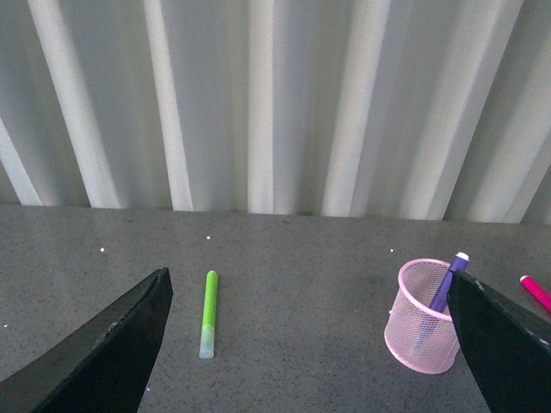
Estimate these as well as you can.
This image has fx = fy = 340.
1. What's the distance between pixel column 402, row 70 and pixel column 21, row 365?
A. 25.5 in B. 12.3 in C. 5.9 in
A. 25.5 in
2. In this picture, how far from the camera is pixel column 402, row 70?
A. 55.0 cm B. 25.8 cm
A. 55.0 cm
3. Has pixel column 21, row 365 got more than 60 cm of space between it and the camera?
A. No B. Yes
A. No
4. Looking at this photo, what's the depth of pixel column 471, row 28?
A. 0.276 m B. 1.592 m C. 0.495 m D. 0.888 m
C. 0.495 m
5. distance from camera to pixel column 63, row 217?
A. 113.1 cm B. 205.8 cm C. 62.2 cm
C. 62.2 cm
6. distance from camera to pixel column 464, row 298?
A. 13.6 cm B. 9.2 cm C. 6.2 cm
B. 9.2 cm
